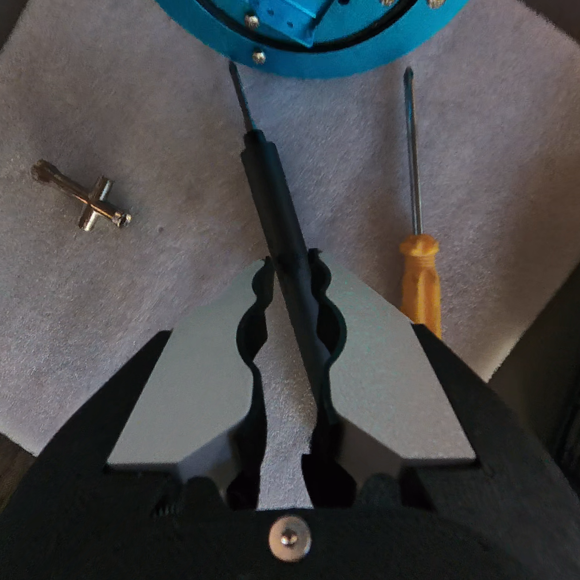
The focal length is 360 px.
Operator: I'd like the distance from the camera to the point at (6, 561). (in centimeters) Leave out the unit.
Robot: 5.2
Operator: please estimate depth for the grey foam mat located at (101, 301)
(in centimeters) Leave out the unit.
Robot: 18.0
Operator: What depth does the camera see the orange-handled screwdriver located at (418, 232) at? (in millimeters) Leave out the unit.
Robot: 160
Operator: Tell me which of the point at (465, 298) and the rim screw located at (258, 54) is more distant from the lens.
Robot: point at (465, 298)
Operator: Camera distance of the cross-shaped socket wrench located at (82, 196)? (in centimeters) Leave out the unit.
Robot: 16.7
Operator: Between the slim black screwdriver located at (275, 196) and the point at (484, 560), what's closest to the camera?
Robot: point at (484, 560)
